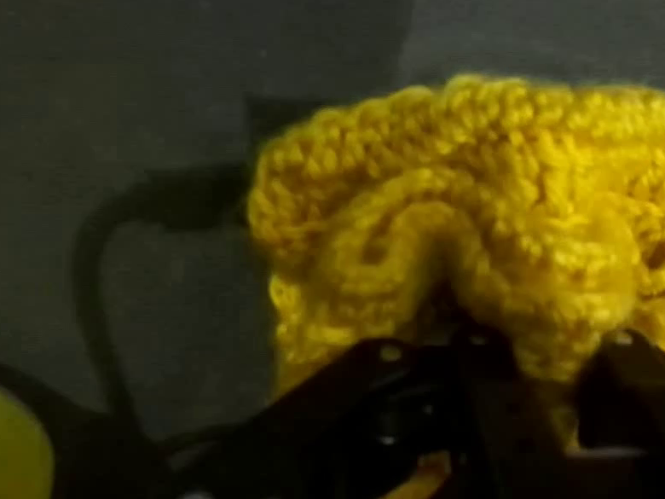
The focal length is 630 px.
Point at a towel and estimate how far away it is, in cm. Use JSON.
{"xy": [505, 155], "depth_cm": 12.9}
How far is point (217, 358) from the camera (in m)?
0.175
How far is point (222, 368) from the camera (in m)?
0.177
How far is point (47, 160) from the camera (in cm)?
13.9
